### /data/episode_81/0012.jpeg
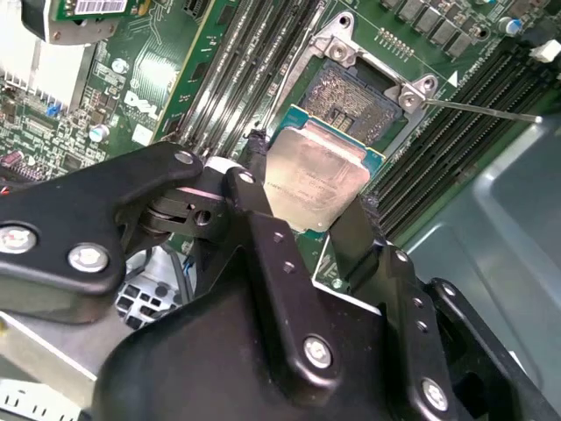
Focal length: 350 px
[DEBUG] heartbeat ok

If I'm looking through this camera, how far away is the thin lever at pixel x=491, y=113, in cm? Roughly 14.1 centimeters.
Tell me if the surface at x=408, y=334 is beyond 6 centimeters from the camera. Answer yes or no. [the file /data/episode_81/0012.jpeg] Yes.
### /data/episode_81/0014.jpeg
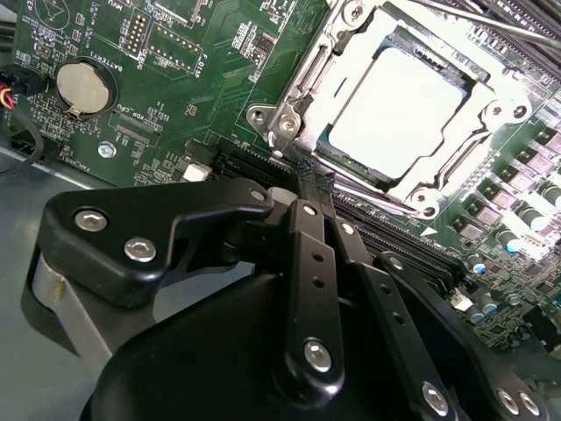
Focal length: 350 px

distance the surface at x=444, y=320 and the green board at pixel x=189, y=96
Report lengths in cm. Roughly 12.3 centimeters.
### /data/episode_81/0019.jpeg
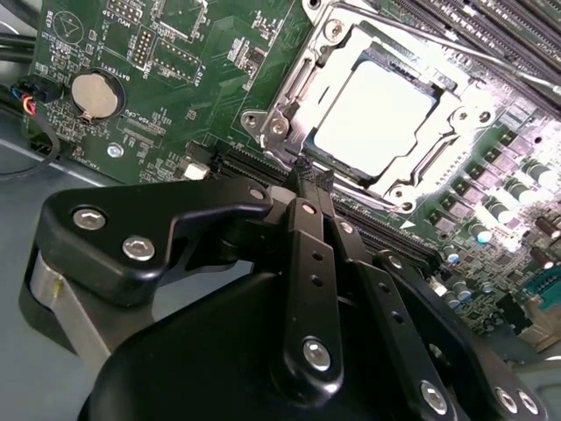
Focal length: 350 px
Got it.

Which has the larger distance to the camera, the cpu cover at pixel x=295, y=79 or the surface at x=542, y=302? The surface at x=542, y=302.
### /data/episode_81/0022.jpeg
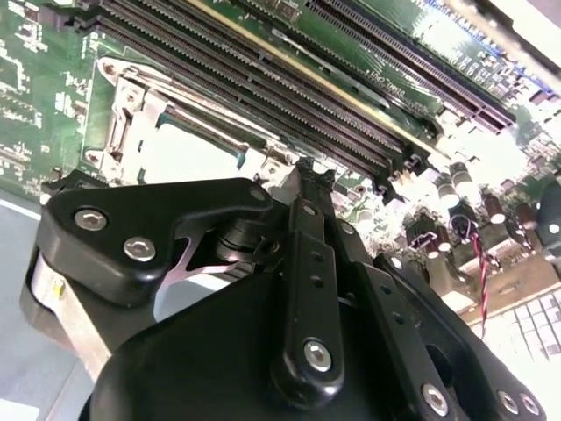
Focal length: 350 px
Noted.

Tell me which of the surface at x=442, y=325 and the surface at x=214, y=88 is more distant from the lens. The surface at x=214, y=88.
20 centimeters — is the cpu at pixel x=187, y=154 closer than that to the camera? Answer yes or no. Yes.
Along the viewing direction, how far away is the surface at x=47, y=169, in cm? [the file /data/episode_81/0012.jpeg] Roughly 23.2 centimeters.
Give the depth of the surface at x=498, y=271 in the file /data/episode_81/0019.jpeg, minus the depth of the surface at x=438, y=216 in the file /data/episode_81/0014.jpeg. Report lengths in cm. 3.9 centimeters.
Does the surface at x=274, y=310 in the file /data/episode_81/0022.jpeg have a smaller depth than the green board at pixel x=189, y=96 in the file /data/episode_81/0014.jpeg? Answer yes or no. Yes.
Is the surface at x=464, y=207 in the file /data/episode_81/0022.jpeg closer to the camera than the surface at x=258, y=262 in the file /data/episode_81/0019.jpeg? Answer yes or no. No.
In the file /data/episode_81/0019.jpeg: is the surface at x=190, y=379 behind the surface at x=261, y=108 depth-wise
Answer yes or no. No.
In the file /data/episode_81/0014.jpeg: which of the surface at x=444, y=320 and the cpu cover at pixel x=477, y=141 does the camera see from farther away The cpu cover at pixel x=477, y=141.
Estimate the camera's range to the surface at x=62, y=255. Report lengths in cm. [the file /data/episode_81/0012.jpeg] Roughly 5.8 centimeters.
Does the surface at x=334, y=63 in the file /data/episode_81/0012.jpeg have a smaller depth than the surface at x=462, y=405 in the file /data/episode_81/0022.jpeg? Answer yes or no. No.
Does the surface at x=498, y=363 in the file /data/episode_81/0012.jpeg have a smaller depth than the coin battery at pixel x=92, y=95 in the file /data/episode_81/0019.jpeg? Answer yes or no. Yes.
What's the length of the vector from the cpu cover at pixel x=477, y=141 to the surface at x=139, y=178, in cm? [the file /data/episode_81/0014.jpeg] Roughly 15.2 centimeters.
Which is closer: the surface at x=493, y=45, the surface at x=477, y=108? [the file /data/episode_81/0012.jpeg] The surface at x=477, y=108.
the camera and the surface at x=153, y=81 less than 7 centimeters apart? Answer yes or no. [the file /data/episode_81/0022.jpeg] No.
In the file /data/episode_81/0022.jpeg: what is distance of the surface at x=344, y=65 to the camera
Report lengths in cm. Roughly 13.1 centimeters.
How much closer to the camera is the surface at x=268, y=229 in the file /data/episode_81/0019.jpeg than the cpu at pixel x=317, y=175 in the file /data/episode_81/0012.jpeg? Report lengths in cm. 3.3 centimeters.
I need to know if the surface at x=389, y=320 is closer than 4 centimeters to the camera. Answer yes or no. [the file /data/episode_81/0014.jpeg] No.
